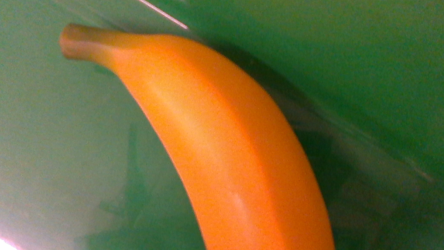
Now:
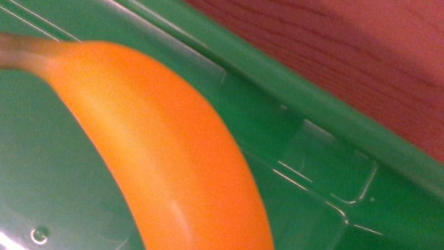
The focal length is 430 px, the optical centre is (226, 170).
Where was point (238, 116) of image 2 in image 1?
[306, 40]
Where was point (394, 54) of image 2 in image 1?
out of view
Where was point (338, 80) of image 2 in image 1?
out of view
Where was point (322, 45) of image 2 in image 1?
out of view
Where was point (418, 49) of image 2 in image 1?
out of view
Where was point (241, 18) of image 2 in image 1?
out of view
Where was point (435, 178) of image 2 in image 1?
out of view
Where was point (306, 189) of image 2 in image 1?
[433, 182]
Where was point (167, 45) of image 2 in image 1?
out of view
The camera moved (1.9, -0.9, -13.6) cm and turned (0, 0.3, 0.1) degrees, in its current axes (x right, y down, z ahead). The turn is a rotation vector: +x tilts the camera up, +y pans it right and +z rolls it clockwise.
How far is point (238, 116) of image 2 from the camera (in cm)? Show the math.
Same point in image 1: (306, 40)
Lens distortion: small
Corrected for the turn = (306, 40) rotated by (0, -0.3, -0.1) degrees = (303, 40)
Disparity in y = 40 - 116 = -76 px
Pixels from centre = 40 - 170 = -130 px
Depth = (focal length * move down - pixels from centre * move ahead) / disparity = (430 * (-0.9) - (-130) * (-13.6)) / (-76) = (-387 - 1768) / (-76) = -2155 / (-76) = 28.4 cm
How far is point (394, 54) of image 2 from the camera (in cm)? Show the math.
Same point in image 1: out of view, so can't triangulate
Depth by eye: about 28.4 cm
